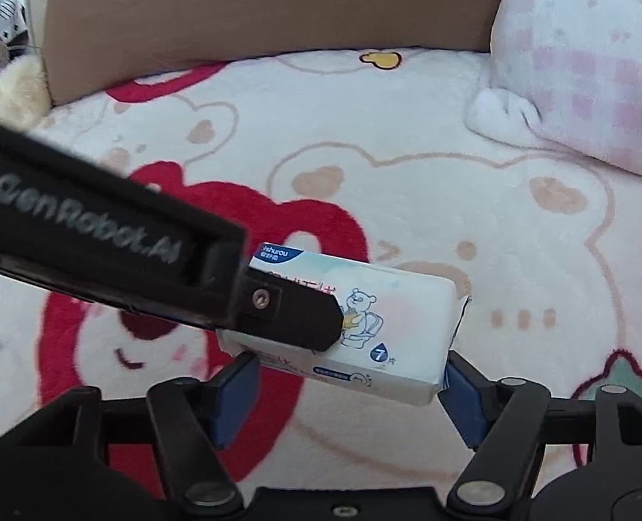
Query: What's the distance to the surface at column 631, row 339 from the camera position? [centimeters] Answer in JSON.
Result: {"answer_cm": 18.3}
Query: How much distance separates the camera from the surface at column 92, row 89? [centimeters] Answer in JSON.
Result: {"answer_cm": 51.4}
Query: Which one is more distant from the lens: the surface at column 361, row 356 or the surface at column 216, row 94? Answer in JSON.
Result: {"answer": "surface at column 216, row 94"}
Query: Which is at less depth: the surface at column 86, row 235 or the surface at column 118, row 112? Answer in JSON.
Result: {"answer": "surface at column 86, row 235"}
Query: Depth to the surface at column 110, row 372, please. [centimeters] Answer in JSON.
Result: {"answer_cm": 25.1}
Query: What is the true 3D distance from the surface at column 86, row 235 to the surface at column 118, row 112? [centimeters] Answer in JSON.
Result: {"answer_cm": 47.1}
